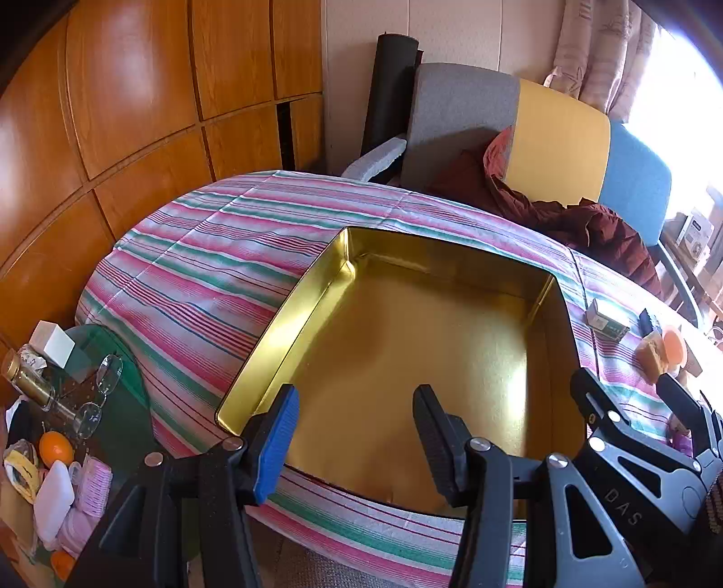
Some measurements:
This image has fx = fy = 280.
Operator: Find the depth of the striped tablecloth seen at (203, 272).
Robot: I'd estimate 35.5 cm.
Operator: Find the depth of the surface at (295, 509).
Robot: I'd estimate 17.3 cm.
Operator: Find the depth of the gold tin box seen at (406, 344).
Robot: I'd estimate 27.4 cm.
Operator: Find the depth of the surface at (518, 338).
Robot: I'd estimate 27.4 cm.
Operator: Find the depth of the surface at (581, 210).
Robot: I'd estimate 49.3 cm.
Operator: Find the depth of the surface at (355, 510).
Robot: I'd estimate 17.1 cm.
